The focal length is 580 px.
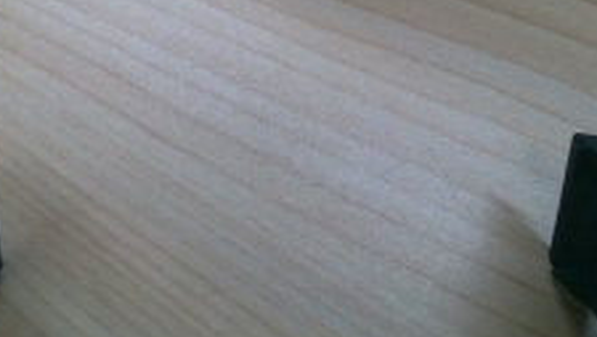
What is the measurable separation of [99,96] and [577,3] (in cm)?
10.2

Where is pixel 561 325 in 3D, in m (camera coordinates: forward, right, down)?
(0.103, 0.042, 0.025)

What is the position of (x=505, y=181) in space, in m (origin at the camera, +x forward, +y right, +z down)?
(0.111, 0.037, 0.002)

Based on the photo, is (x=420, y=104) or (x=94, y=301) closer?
(x=94, y=301)

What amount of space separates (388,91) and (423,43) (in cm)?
1.4

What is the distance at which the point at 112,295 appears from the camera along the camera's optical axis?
0.094 metres

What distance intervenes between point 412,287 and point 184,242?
0.128 ft

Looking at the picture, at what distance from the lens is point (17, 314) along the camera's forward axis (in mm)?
91

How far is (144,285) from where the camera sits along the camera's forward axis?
0.096 metres

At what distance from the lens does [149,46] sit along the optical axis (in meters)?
0.113

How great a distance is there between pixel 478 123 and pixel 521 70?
0.053ft

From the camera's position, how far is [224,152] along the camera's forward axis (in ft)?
0.349

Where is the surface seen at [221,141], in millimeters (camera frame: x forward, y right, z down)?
(107, -15, -5)

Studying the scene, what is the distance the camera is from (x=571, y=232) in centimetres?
8.7

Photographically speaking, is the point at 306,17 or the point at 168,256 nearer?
the point at 168,256

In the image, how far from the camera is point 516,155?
11.3 cm

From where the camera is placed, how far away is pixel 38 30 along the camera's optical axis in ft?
0.365

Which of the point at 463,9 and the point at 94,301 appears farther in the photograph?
the point at 463,9

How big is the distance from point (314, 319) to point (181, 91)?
0.158 feet

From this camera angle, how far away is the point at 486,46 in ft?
0.401

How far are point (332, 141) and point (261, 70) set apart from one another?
2.0 centimetres
